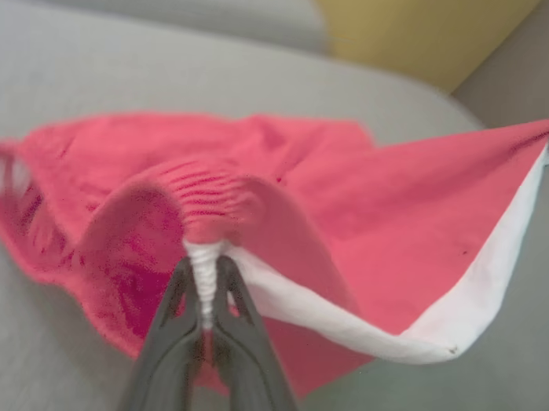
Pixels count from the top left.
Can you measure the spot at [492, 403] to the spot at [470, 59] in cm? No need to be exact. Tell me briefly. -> ~77 centimetres
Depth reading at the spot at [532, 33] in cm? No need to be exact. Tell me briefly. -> Roughly 87 centimetres.
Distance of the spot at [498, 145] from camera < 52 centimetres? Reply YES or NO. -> YES
